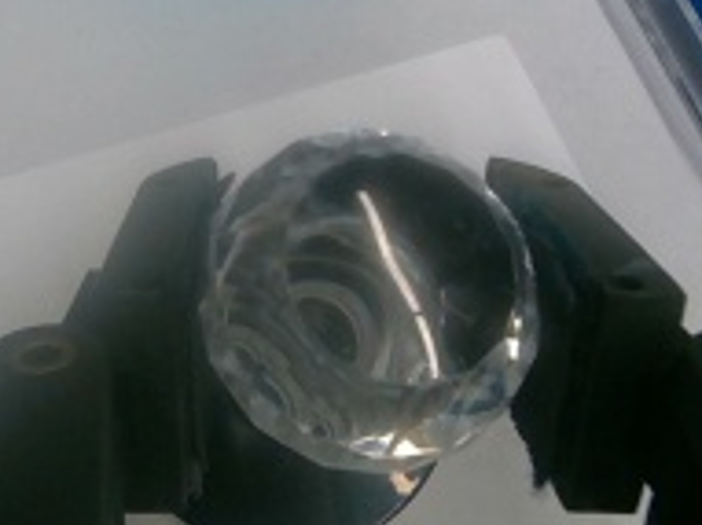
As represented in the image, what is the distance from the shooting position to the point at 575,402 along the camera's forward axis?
8.3 cm

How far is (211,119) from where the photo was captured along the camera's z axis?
14.8 cm

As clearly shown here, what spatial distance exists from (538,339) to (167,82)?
9.2cm

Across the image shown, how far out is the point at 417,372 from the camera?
8.5cm

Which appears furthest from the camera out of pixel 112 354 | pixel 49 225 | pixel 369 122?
pixel 369 122

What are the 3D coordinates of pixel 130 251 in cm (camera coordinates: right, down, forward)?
(-2.3, -0.1, 8.3)

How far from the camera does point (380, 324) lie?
86 mm

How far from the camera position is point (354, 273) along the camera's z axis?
87 mm

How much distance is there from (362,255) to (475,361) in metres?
0.016

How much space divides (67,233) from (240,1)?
0.059 m

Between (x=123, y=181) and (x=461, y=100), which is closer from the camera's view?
(x=123, y=181)

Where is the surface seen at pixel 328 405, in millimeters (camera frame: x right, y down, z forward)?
(-2, 15, 83)

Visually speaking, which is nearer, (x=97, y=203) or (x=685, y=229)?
(x=97, y=203)

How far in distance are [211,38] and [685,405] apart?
0.370 ft

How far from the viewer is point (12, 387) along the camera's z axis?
0.218 ft

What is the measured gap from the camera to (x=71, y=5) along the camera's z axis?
0.148 metres

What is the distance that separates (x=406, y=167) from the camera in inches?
3.53

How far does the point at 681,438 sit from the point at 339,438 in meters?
0.032

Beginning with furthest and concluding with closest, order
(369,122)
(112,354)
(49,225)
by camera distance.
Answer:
1. (369,122)
2. (49,225)
3. (112,354)

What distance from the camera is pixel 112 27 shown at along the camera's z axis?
149mm

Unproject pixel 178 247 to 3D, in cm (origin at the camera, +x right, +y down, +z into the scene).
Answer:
(-1.8, -0.2, 8.3)

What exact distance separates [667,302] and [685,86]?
112mm
